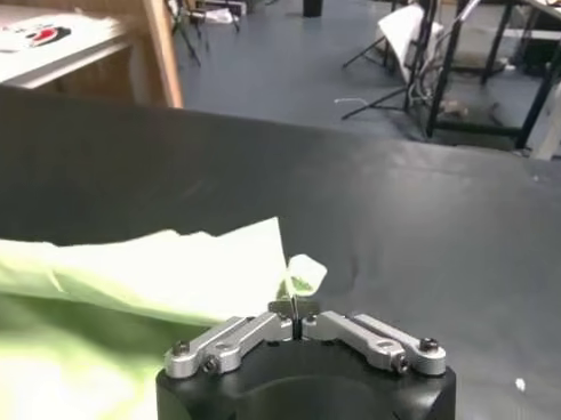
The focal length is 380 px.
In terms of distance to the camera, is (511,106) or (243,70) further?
(243,70)

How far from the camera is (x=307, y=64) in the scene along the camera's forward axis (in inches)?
128.18

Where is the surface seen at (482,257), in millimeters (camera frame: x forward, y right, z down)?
(336, 180, 42)

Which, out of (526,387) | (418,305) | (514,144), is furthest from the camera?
(514,144)

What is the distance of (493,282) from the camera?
0.31 meters

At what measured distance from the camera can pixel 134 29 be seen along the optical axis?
42.80 inches

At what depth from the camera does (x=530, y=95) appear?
106.99 inches

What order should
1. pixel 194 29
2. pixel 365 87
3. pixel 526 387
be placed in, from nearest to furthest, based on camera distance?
pixel 526 387 → pixel 365 87 → pixel 194 29

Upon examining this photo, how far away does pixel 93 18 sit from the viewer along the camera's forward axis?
1.03m

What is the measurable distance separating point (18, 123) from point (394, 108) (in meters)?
2.29

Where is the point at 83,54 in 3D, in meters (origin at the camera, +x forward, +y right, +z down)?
(0.931, -0.492, -0.389)

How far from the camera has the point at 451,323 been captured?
0.28 meters

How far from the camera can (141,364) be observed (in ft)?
0.85

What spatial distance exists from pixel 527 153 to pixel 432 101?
57.5 centimetres

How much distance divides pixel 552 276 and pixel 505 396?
13.2cm

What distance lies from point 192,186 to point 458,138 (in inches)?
82.15

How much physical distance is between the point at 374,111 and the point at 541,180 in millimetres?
2154

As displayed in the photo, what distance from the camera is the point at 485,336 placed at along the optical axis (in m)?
0.27

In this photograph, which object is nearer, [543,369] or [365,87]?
[543,369]

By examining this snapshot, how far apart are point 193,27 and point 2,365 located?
14.860 feet

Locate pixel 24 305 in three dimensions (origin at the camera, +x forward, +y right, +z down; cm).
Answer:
(27.1, -18.9, 7.0)

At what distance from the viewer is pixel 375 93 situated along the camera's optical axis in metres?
2.75

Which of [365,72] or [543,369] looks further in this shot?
[365,72]
